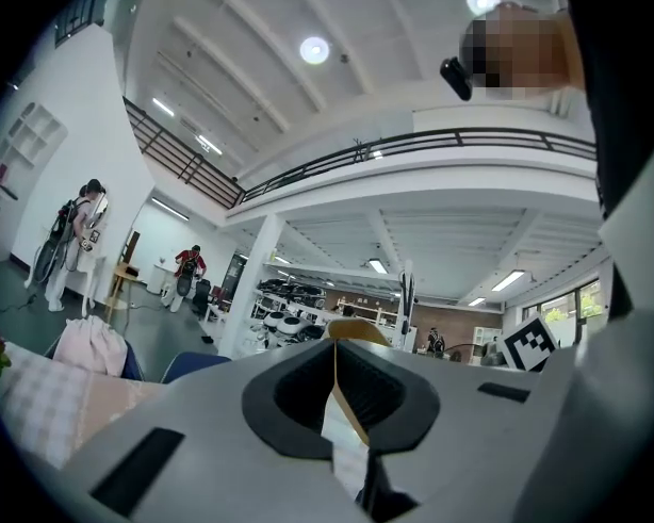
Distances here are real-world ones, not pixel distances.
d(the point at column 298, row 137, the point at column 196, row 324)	5.59m.
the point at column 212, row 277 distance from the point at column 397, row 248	5.49m.
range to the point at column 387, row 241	2.60m.
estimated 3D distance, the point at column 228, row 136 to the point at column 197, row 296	6.19m.
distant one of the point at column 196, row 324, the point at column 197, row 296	The point at column 197, row 296.
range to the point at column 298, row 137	4.09m.
